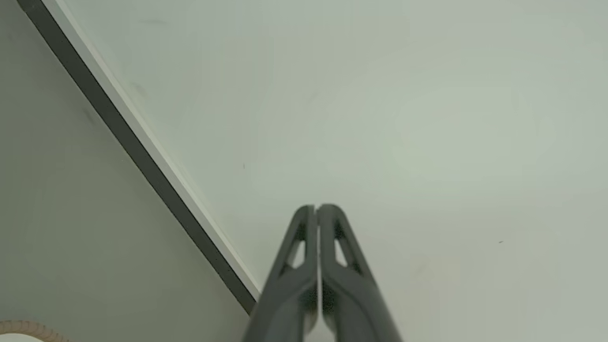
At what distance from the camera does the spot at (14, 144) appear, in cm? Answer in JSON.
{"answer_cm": 54.8}
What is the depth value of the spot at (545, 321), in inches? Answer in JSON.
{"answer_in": 32.2}
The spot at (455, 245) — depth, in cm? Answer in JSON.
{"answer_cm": 75.2}
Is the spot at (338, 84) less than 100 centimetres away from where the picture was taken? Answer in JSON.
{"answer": true}
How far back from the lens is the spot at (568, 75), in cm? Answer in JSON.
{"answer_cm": 57.2}
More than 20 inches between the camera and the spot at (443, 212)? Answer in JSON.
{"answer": true}
